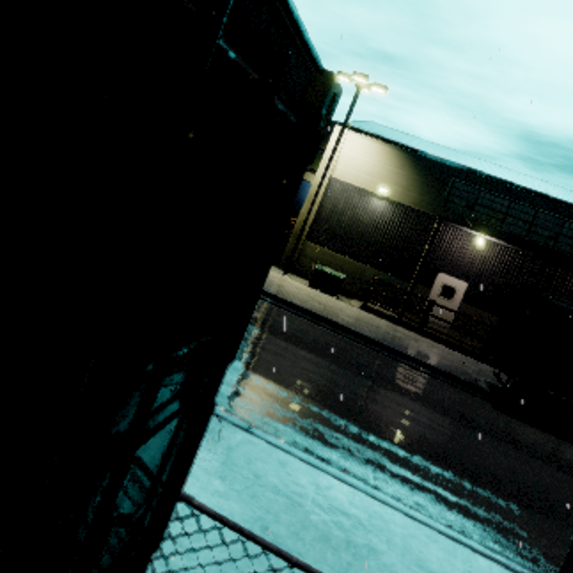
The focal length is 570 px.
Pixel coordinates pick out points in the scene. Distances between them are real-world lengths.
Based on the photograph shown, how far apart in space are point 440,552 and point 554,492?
6563mm

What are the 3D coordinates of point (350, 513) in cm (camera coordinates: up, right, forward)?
(-299, 83, 818)

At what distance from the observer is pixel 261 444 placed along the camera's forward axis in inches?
354

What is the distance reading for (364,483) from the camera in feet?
30.1

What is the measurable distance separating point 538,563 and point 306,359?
7.04 meters

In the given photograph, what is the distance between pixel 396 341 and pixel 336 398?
29.0 ft

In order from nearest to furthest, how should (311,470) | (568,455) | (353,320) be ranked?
(311,470)
(568,455)
(353,320)

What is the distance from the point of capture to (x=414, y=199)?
2792 centimetres

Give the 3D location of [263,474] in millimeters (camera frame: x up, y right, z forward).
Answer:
(-2521, -339, 8157)

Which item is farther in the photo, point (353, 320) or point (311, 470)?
point (353, 320)

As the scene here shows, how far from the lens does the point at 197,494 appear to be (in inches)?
277

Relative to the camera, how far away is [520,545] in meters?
9.45

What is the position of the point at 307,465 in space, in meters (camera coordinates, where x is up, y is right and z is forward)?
(-2.63, 0.29, 8.99)

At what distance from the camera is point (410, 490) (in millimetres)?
10410

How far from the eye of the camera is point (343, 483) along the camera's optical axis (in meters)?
8.94

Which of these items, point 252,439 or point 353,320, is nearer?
point 252,439

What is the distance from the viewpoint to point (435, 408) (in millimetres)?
16096

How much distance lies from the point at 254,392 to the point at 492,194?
19915mm

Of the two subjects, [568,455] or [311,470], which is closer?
[311,470]

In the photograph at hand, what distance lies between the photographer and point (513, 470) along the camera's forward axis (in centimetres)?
1378

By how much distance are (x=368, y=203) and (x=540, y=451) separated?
15.0m

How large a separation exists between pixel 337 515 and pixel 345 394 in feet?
19.9

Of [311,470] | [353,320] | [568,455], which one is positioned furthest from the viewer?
[353,320]
